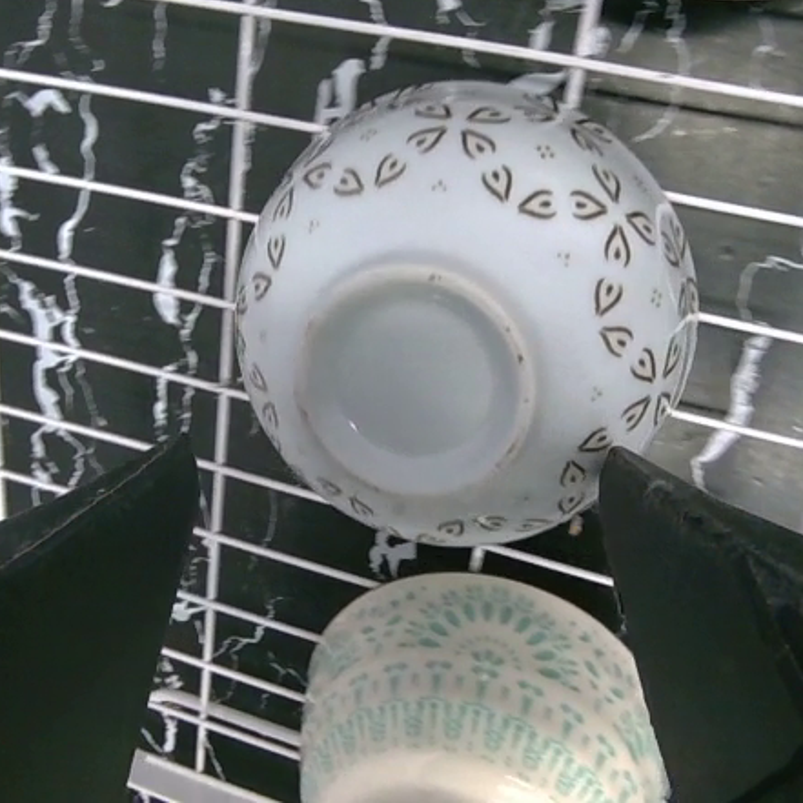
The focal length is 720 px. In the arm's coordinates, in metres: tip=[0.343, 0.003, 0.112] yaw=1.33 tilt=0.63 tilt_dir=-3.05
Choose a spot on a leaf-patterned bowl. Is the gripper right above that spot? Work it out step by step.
Leaf-patterned bowl: at (463, 357)
Where the gripper would land: (395, 461)
Error right in the image ≈ 0.014 m
Error up in the image ≈ 0.025 m
Image right, in the arm's axes = (cos(yaw), sin(yaw)) = (cos(1.33), sin(1.33)) = (0.238, 0.971)
Image up, in the arm's axes = (-sin(yaw), cos(yaw)) = (-0.971, 0.238)
Move = error right * image right + error up * image up = 0.014 * (0.238, 0.971) + 0.025 * (-0.971, 0.238) = (-0.021, 0.020) m
Target = tip + move = (0.343, 0.003) + (-0.021, 0.020) = (0.322, 0.023) m
Length of the move = sqrt((-0.021)^2 + 0.020^2) = 0.029 m
Lined up (within 0.02 m)? 0.029 >= 0.02, so no
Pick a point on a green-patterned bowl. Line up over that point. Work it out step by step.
Green-patterned bowl: at (472, 694)
Where the gripper would land: (395, 461)
Error right in the image ≈ 0.016 m
Error up in the image ≈ -0.068 m
Image right, in the arm's axes = (cos(yaw), sin(yaw)) = (cos(1.33), sin(1.33)) = (0.238, 0.971)
Image up, in the arm's axes = (-sin(yaw), cos(yaw)) = (-0.971, 0.238)
Move = error right * image right + error up * image up = 0.016 * (0.238, 0.971) + (-0.068) * (-0.971, 0.238) = (0.070, -0.001) m
Target = tip + move = (0.343, 0.003) + (0.070, -0.001) = (0.413, 0.002) m
Length of the move = sqrt(0.070^2 + (-0.001)^2) = 0.070 m
Lined up already (within 0.02 m)? 0.070 >= 0.02, so no
